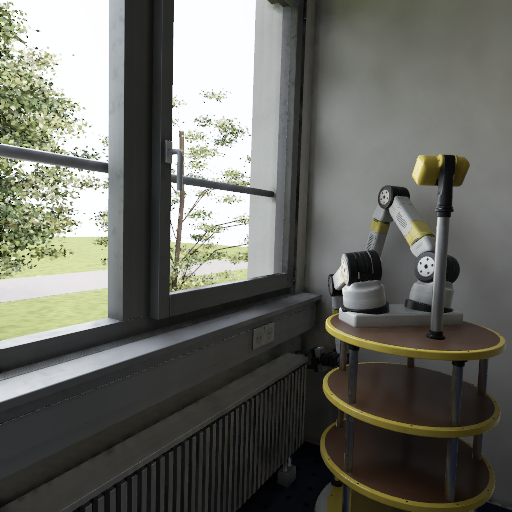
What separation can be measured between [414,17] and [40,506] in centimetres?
222.4

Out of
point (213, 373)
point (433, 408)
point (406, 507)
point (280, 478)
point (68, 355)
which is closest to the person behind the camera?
point (68, 355)

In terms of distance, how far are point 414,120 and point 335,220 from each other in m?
0.585

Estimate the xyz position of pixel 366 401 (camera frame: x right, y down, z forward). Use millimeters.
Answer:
(361, 475, 1326)

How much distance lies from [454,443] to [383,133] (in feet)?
4.451

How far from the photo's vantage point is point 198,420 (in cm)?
128.2

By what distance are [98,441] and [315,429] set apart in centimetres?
138.5

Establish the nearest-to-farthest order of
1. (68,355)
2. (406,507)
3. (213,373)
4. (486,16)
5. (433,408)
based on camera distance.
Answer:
(68,355) < (406,507) < (433,408) < (213,373) < (486,16)

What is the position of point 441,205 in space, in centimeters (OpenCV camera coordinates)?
(56.8, -15.5, 124.2)

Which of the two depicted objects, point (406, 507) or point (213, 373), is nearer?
point (406, 507)

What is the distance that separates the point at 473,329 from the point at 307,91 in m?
1.371

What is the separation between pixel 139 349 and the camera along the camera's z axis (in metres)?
1.132

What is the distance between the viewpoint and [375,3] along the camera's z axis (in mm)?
1923

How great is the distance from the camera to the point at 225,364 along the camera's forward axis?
4.870ft

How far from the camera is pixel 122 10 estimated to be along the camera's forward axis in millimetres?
1155

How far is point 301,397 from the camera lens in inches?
74.94

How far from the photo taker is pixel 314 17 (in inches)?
81.99

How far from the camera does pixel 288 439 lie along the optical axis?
182.8 cm

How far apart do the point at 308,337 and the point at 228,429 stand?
883mm

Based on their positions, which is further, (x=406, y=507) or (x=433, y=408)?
(x=433, y=408)

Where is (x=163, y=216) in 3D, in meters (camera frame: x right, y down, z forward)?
(-0.291, -0.124, 1.278)

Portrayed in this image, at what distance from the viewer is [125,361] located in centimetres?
104.1

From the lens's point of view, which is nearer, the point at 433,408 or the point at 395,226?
the point at 433,408
